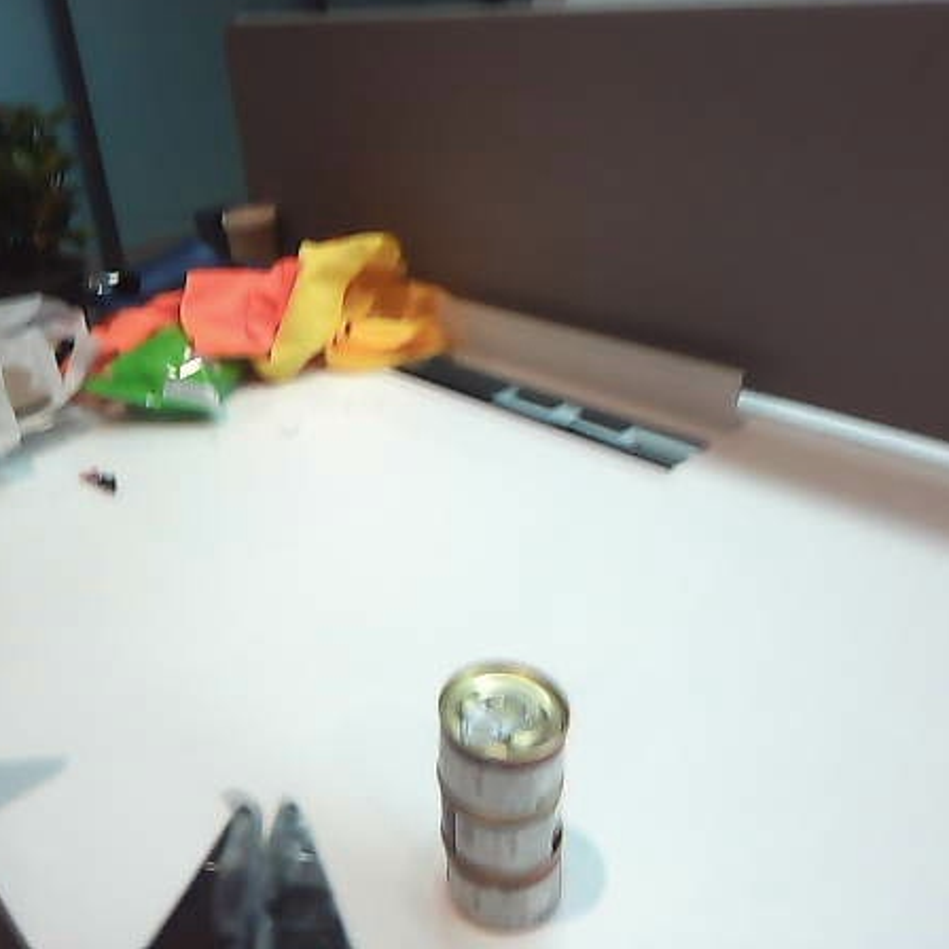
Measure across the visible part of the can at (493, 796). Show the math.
Actual size ≈ 5.1 cm
Opposite edges: (439, 796), (562, 796)
Apparent size = 562 - 439 = 123 px
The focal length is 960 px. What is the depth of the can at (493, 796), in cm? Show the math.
Distance = focal length × actual size / apparent size = 960 × 5.1 / 123 = 39.8 cm
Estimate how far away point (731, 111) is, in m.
0.742
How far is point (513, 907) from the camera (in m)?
0.419
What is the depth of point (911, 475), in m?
0.729
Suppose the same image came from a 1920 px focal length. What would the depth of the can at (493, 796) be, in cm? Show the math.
Distance = focal length × actual size / apparent size = 1920 × 5.1 / 123 = 79.6 cm
